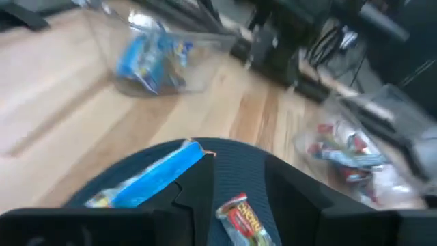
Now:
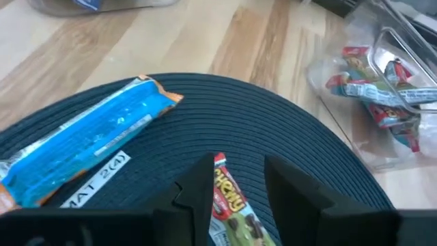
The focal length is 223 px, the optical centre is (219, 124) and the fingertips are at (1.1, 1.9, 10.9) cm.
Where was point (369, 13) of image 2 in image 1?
[333, 105]
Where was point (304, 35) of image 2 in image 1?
[290, 115]
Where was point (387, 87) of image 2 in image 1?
[348, 153]
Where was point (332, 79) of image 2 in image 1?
[311, 147]
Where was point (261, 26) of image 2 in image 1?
[260, 107]
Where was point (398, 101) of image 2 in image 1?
[357, 164]
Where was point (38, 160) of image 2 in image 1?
[135, 189]
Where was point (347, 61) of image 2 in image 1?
[322, 135]
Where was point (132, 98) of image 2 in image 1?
[187, 153]
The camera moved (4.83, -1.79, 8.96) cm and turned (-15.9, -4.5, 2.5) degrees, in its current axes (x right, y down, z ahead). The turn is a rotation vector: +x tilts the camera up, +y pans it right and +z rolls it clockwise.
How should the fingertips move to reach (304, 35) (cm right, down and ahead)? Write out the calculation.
In image 1: (290, 115)
Lens distortion: small
With the camera's turn undone = (290, 115) rotated by (15.9, 4.5, -2.5) degrees = (313, 45)
Parallax in y = 45 - 35 = 10 px
Pixels from centre = 45 - 124 = -79 px
Depth = (focal length × move down - pixels from centre × move ahead) / parallax = (223 × (-1.79) - (-79) × 8.96) / 10 = (-399.17 - (-707.84)) / 10 = 308.67 / 10 = 30.9 cm
Right of the camera ≈ 12.0 cm
Down from the camera ≈ -12.5 cm
Offset = (right, down, depth) - fingertips = (12.0, -12.5, 30.9) - (1.1, 1.9, 10.9) = (10.9, -14.4, 20.0) cm
Between the fingers? no
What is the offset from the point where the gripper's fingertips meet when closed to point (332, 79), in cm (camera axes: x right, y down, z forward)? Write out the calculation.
In image 1: (311, 147)
Lens distortion: small
With the camera's turn undone = (311, 147) rotated by (15.9, 4.5, -2.5) degrees = (333, 80)
Parallax in x = 333 - 332 = 1 px, too small to triangulate
Depth by eye ≈ 26.1 cm
Right of the camera ≈ 13.4 cm
Down from the camera ≈ -5.3 cm
Offset = (right, down, depth) - fingertips = (13.4, -5.3, 26.1) - (1.1, 1.9, 10.9) = (12.3, -7.2, 15.2) cm
Between the fingers? no
